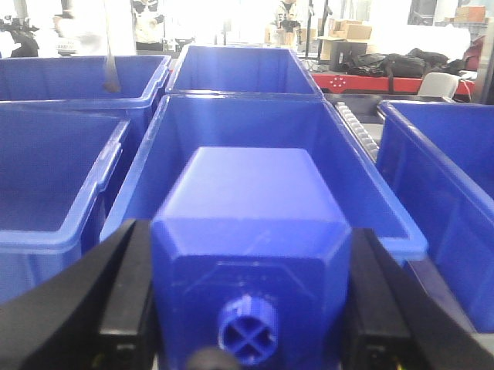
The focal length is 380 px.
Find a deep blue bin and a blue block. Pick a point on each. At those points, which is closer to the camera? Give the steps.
Deep blue bin: pixel (206, 69), depth ≈ 117.8 cm
Blue block: pixel (251, 231), depth ≈ 7.9 cm
Compare the depths: 7.9 < 117.8
Answer: blue block
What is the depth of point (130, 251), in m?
0.102
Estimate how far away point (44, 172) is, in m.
0.689
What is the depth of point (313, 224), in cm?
8.1
